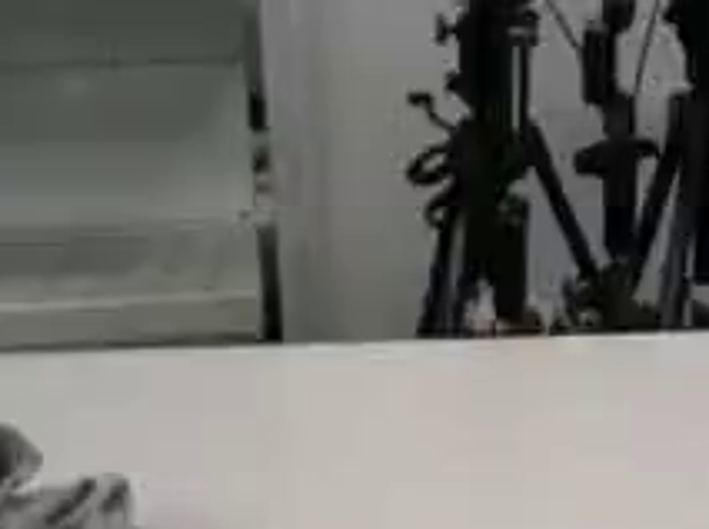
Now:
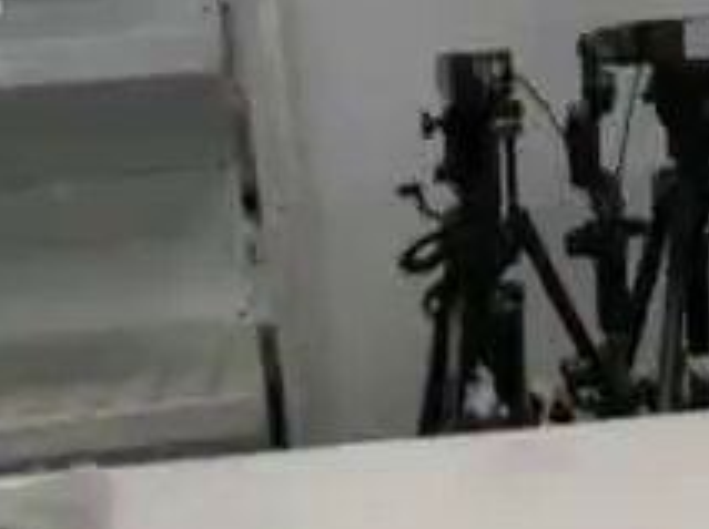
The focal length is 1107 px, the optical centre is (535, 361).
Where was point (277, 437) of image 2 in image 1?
[273, 335]
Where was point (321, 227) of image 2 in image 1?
[330, 133]
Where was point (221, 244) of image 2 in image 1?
[225, 143]
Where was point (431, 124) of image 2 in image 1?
[444, 30]
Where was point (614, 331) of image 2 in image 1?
[619, 254]
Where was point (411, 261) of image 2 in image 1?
[417, 171]
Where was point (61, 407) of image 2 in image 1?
[59, 296]
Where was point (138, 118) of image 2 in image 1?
[149, 7]
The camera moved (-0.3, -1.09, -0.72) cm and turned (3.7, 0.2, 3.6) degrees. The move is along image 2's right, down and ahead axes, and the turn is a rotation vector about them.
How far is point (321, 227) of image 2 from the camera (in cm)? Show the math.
Match in image 1: (330, 133)
Lens distortion: small
Corrected for the turn = (330, 133) rotated by (-3.7, -0.2, -3.6) degrees = (317, 220)
Shift in y = 220 − 227 = -7 px, too small to triangulate
Depth ≈ 163.6 cm
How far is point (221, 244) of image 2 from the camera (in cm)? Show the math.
Match in image 1: (225, 143)
Lens distortion: small
Corrected for the turn = (225, 143) rotated by (-3.7, -0.2, -3.6) degrees = (213, 236)
Shift in x = 213 − 221 = -8 px, too small to triangulate
Depth ≈ 146.8 cm
